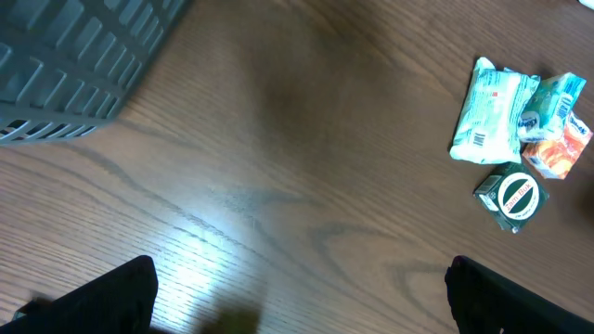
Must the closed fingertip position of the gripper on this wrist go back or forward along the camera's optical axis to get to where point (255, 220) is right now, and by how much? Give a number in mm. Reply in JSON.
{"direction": "forward", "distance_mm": 237}

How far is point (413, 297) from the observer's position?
1.188 feet

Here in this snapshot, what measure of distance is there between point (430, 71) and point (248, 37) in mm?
217

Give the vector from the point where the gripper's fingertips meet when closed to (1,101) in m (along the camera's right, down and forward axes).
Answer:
(-0.151, -0.067, 0.056)

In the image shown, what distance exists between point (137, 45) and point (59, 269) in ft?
0.78

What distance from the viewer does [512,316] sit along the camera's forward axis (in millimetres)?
64

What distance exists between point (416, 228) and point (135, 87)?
1.146 feet

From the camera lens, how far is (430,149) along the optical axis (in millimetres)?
362

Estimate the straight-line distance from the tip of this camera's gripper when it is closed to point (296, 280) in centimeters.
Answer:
26.2

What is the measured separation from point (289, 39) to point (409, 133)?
17.6 centimetres

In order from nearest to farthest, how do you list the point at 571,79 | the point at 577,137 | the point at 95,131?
the point at 95,131
the point at 571,79
the point at 577,137

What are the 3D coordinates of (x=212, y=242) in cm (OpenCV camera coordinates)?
(-9.5, 8.1, 32.6)

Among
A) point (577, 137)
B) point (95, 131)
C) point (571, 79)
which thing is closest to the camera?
point (95, 131)

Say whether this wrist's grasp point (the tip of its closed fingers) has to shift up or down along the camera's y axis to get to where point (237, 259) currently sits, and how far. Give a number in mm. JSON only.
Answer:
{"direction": "down", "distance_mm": 67}

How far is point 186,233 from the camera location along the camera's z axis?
1.055 feet

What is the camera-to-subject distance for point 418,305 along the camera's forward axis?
1.191 ft

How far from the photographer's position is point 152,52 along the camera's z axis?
11.68 inches

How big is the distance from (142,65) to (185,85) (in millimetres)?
44

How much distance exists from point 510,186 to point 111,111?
1.448 feet

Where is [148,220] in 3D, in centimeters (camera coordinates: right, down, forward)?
(-15.9, 5.5, 31.6)

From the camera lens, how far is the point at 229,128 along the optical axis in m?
0.33

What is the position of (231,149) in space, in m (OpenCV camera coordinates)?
(-0.074, -0.019, 0.327)

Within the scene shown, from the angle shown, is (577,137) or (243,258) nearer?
(243,258)

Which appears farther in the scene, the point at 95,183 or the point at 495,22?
the point at 495,22

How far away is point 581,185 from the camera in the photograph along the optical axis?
1.295 ft

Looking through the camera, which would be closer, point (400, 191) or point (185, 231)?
point (185, 231)

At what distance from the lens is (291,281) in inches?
13.37
